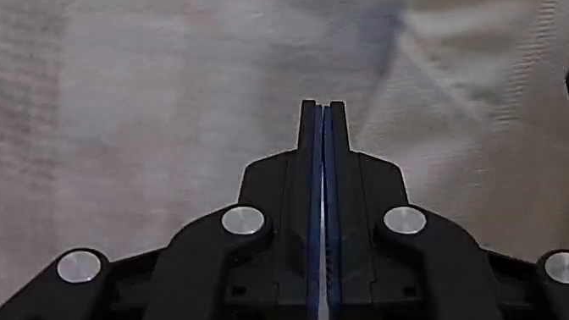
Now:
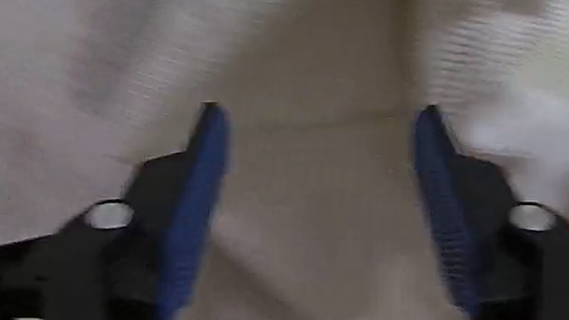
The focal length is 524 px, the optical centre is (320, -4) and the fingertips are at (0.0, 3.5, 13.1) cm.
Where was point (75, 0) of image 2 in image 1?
[221, 93]
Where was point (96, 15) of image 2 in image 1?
[244, 106]
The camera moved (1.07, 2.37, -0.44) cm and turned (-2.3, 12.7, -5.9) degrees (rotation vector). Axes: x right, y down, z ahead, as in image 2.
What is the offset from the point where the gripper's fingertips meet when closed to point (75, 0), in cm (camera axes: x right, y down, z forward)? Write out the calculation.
Match in image 1: (221, 93)
Lens distortion: large, but it has little effect on this depth
With the camera's turn undone = (221, 93) rotated by (2.3, -12.7, 5.9) degrees = (85, 60)
Parallax in y = 60 - 0 = 60 px
Pixels from centre = 60 - (-4) = 64 px
Depth = (focal length * move down - pixels from centre * move ahead) / parallax = (524 * 2.37 - 64 * (-0.44)) / 60 = (1241.88 - (-28.16)) / 60 = 1270.04 / 60 = 21.2 cm
Right of the camera ~ -10.7 cm
Down from the camera ~ 0.2 cm
From the fingertips = (right, down, depth) - fingertips = (-10.7, 0.2, 21.2) - (0.0, 3.5, 13.1) = (-10.7, -3.3, 8.1) cm
Between the fingers? no
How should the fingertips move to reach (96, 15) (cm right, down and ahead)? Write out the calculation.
Match in image 1: (244, 106)
Lens distortion: large, but it has little effect on this depth
With the camera's turn undone = (244, 106) rotated by (2.3, -12.7, 5.9) degrees = (110, 75)
Parallax in y = 75 - 15 = 60 px
Pixels from centre = 75 - (-4) = 79 px
Depth = (focal length * move down - pixels from centre * move ahead) / parallax = (524 * 2.37 - 79 * (-0.44)) / 60 = (1241.88 - (-34.76)) / 60 = 1276.64 / 60 = 21.3 cm
Right of the camera ~ -9.7 cm
Down from the camera ~ 0.8 cm
From the fingertips = (right, down, depth) - fingertips = (-9.7, 0.8, 21.3) - (0.0, 3.5, 13.1) = (-9.7, -2.7, 8.2) cm
Between the fingers? no
